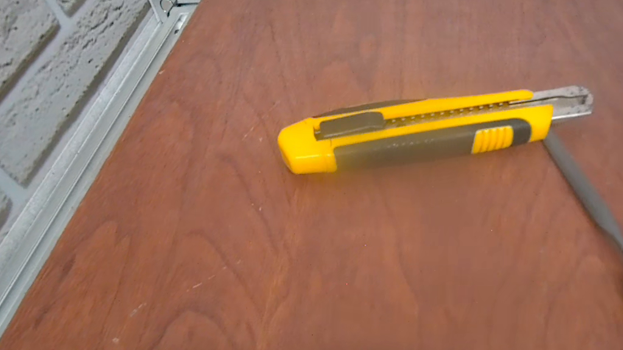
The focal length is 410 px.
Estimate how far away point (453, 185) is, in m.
0.202
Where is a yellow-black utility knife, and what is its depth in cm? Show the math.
Location: (379, 134)
Opposite edges: (279, 147), (591, 107)
Size in pixels = √((591 - 279)² + (147 - 107)²) = 315 px
Actual size ≈ 15.8 cm
Distance from the camera = focal length · actual size / size in pixels = 410 · 15.8 / 315 = 20.6 cm
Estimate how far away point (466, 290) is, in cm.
17.2
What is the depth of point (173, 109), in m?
0.282
